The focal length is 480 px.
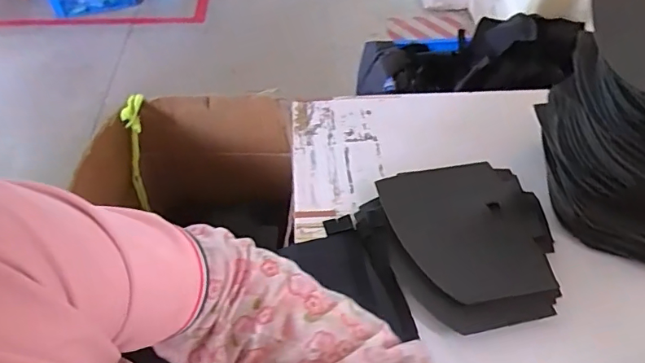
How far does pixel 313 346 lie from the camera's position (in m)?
0.38

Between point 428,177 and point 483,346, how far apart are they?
25.4 cm

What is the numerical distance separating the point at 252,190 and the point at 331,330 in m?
0.93

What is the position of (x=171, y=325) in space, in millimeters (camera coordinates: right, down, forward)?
(-112, 106, 354)

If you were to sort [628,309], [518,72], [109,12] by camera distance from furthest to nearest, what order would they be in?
1. [109,12]
2. [518,72]
3. [628,309]

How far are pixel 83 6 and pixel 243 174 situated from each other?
1519 mm

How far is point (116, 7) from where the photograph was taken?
7.423 feet

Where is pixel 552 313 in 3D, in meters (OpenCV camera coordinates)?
(0.286, 0.165, 0.594)

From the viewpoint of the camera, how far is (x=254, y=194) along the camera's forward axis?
4.254 ft

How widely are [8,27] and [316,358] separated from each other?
7.712 feet

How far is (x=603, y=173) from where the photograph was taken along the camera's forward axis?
24.53 inches

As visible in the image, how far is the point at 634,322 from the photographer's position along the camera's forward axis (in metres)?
0.60

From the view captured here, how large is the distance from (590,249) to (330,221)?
36.8cm

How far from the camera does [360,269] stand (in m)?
0.62

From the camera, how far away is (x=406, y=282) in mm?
611

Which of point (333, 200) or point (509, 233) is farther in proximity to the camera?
point (333, 200)

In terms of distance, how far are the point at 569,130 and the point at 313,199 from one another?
0.38m

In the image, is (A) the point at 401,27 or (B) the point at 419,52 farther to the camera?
(A) the point at 401,27

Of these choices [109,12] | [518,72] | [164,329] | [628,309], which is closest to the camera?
[164,329]

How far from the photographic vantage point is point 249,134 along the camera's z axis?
3.916 feet

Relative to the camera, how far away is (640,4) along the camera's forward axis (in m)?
0.57

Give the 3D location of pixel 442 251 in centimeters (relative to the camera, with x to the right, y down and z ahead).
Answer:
(16.0, 9.3, 63.8)

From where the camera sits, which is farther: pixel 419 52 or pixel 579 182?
pixel 419 52
